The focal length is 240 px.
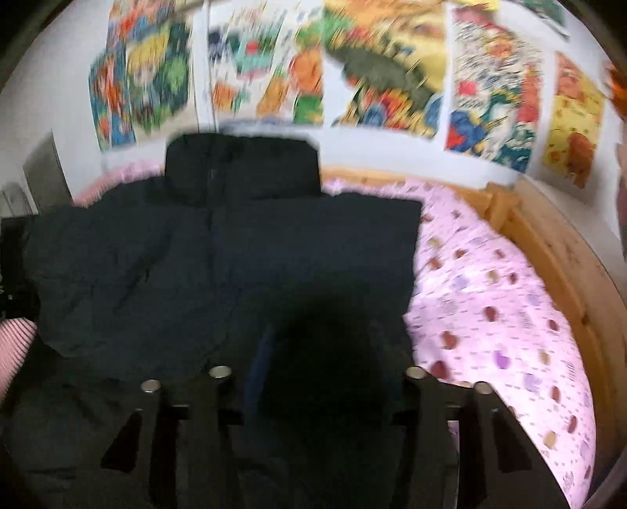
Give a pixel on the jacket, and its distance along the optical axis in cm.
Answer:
(196, 251), 27.1 cm

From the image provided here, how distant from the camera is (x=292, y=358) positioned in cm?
18.1

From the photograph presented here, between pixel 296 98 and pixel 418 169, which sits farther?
pixel 418 169

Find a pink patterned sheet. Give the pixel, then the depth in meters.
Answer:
[490,313], 0.200 meters

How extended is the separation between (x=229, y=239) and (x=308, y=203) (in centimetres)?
10.7

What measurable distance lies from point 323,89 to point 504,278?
18.52 inches

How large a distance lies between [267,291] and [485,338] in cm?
22.0

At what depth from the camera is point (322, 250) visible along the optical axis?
246 mm

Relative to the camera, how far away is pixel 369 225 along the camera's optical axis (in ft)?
0.872

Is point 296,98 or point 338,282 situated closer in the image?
point 338,282

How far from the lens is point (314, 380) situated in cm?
16.7

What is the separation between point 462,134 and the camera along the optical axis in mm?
406

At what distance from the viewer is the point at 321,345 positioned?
187mm

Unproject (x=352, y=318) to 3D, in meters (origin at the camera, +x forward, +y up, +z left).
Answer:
(0.202, -0.047, -0.032)

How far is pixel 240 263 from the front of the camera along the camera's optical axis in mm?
258

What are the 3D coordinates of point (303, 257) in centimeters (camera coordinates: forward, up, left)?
(24.4, 0.7, 1.2)

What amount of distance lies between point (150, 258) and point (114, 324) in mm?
97

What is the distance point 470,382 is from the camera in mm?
156

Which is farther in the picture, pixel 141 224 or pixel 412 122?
pixel 412 122
